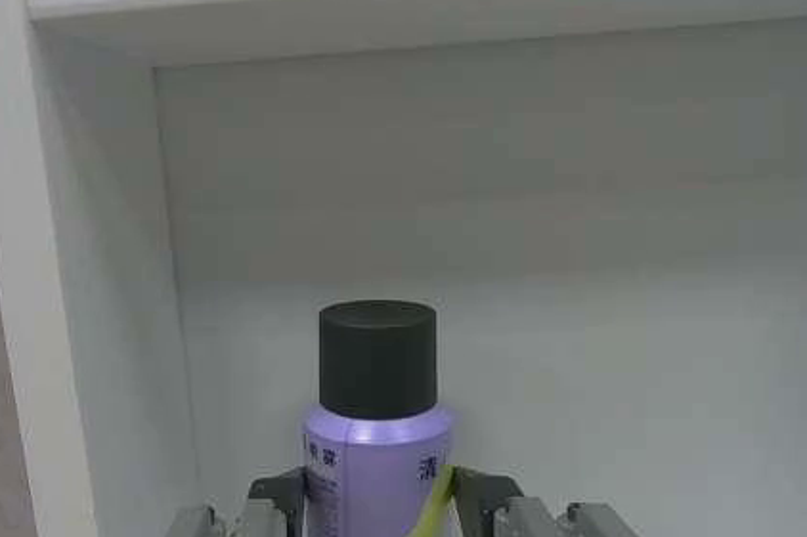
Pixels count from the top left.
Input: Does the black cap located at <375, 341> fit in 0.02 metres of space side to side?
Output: Nope.
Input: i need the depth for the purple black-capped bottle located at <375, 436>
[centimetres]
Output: 21.0 centimetres.
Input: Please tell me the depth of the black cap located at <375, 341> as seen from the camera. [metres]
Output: 0.210 metres.
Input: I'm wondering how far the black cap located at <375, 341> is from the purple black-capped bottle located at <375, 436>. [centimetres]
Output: 2.7 centimetres.
